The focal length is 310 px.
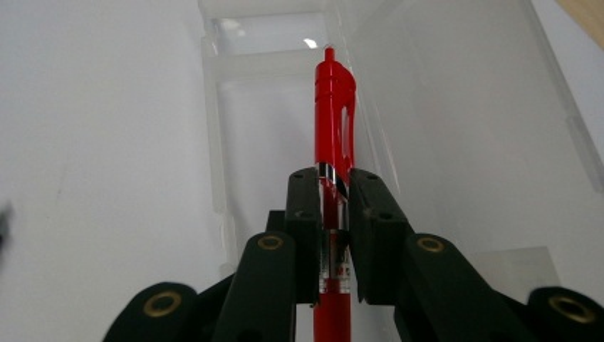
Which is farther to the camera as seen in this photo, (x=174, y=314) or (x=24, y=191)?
(x=24, y=191)

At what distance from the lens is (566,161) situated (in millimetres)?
169

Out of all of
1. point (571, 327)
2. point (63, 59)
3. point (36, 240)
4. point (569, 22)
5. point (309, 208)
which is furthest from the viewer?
point (569, 22)

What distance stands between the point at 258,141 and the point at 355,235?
0.293 ft

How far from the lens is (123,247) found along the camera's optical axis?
14.1cm

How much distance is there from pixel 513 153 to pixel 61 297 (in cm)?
23.2

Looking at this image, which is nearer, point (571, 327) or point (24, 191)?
point (571, 327)

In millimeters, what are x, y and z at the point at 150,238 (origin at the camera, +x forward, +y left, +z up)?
(143, 70, -31)

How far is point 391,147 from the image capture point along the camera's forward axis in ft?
0.535

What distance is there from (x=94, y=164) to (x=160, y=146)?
3.2cm

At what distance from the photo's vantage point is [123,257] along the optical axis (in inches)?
5.50

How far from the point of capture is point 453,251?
66 mm

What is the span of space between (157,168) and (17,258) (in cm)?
7.0

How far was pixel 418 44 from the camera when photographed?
0.598ft

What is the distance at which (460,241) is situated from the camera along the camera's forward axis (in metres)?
0.153

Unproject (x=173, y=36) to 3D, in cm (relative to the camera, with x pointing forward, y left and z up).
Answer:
(17.2, 7.2, 7.5)

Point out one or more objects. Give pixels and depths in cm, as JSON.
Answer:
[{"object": "red pen", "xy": [332, 128], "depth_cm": 10.2}]

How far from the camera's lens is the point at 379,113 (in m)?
0.168
